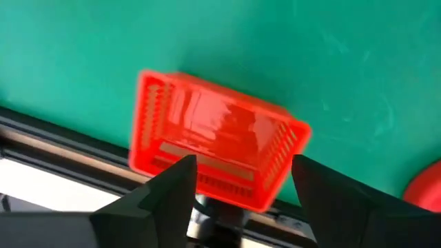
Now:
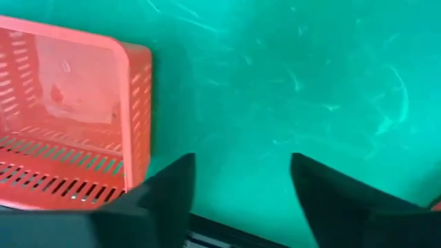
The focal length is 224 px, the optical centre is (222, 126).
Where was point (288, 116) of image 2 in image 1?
[318, 124]
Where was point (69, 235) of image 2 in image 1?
on the gripper
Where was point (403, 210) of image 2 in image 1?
on the gripper
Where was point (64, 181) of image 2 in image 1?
hidden
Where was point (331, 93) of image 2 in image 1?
[346, 110]
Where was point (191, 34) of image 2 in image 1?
[261, 77]
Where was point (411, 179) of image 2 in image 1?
[397, 163]
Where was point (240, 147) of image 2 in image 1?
hidden
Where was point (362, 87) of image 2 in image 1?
[365, 107]
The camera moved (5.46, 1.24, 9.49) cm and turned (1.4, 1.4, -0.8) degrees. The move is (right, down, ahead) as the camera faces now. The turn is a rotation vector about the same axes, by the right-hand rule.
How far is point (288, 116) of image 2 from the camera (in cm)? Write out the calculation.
In image 1: (318, 124)
Lens distortion: small
With the camera's turn undone = (318, 124) rotated by (-1.4, -1.4, 0.8) degrees = (312, 131)
Shift in x = 312 − 288 = 24 px
Pixels from centre = 312 − 222 = 90 px
Depth = (focal length × move right − pixels from centre × move ahead) ÷ shift = (224 × 5.46 − 90 × 9.49) ÷ 24 = (1223.04 − 854.1) ÷ 24 = 368.94 ÷ 24 = 15.4 cm
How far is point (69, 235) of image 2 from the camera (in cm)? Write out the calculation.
In image 1: it moves with the camera, so can't triangulate
Depth ≈ 3.6 cm
